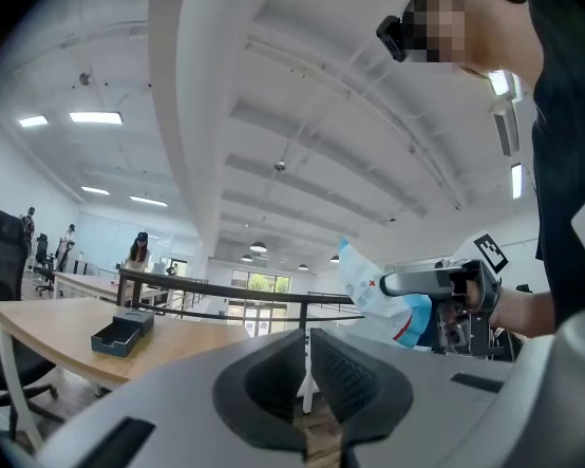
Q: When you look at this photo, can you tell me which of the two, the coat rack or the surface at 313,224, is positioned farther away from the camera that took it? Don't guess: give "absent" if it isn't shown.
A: absent
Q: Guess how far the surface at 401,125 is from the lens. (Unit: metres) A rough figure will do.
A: 1.9 metres
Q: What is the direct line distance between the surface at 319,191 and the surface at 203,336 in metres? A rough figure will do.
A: 4.3 metres
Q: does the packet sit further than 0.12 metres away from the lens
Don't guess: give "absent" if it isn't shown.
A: yes
